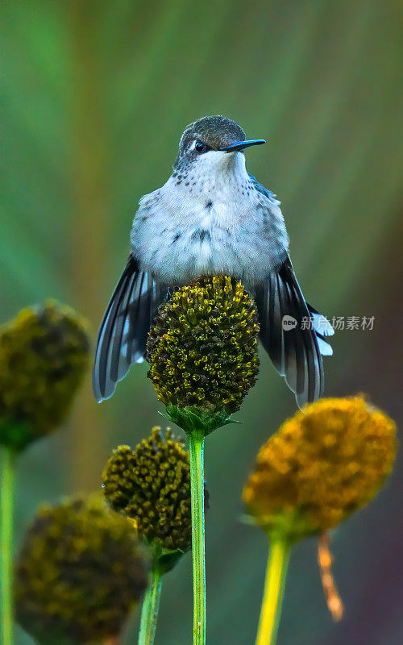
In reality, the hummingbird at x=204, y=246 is 0.04 m wide.
